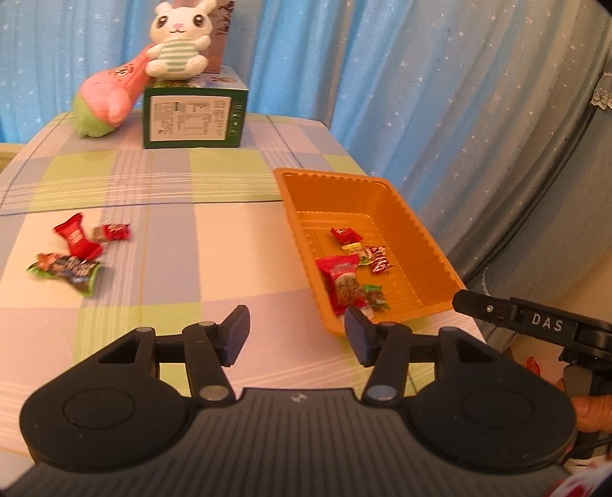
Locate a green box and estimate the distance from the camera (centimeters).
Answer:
(193, 116), 47.9 centimeters

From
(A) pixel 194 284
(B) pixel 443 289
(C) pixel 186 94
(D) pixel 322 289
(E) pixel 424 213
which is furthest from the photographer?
(E) pixel 424 213

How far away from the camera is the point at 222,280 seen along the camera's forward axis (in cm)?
33.3

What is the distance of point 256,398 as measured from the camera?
0.058 m

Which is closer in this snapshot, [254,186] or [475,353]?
[475,353]

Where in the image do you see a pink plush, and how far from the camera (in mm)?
(108, 97), 425 mm

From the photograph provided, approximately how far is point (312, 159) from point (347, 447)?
1.990ft

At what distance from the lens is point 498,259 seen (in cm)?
110.1

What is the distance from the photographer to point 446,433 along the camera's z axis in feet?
0.141

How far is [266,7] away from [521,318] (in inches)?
32.74

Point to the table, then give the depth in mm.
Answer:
(214,244), 368 mm

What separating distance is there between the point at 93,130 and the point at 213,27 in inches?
13.08

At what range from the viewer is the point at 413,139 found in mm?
907

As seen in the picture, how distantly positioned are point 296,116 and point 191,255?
67.3 cm

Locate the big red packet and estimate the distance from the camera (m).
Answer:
[342,283], 0.302 m

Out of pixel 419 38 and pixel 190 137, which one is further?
pixel 419 38

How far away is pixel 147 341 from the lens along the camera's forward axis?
0.265 ft

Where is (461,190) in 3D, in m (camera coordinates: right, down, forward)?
(0.665, -0.214, 1.027)

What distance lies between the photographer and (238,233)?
395mm

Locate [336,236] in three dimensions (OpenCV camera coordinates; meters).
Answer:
(0.056, -0.009, 0.425)

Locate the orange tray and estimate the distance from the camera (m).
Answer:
(428,244), 0.389 m

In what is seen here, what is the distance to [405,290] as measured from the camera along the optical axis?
398 millimetres

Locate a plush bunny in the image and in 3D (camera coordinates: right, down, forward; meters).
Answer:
(177,44), at (-0.222, -0.361, 0.397)
